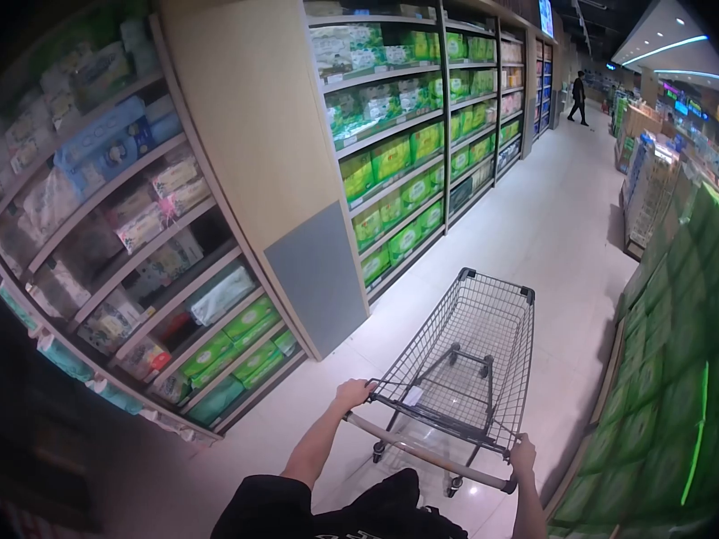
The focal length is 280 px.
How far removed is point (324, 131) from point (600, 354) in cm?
212.3

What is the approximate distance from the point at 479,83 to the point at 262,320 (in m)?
2.531

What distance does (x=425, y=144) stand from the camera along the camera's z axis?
69.43 inches

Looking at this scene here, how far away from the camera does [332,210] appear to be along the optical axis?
131.0cm

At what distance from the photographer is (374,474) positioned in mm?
1209

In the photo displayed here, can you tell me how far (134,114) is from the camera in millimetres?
585

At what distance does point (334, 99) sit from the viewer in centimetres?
117.6

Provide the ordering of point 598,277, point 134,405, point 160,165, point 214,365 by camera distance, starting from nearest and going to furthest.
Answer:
point 160,165 → point 134,405 → point 214,365 → point 598,277

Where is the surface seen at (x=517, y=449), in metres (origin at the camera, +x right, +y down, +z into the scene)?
(0.402, 0.448, 0.508)

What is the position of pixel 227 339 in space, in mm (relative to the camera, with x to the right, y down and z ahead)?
(-712, 371, 1347)

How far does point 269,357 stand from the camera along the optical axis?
1625 mm

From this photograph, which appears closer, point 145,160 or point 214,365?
point 145,160

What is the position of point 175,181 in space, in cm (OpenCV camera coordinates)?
(-69.1, -34.1, 84.6)

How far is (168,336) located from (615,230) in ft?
12.280

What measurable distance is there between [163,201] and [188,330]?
691 mm

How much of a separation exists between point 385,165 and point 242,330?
1.274 meters

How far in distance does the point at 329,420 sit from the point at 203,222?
1.428 meters

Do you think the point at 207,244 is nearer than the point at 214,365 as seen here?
No

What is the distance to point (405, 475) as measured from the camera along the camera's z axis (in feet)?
2.724

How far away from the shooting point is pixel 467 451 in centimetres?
125.9

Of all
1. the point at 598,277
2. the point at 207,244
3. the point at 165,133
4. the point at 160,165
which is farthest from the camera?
the point at 598,277

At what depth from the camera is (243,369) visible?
152.6cm

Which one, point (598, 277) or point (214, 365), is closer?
point (214, 365)
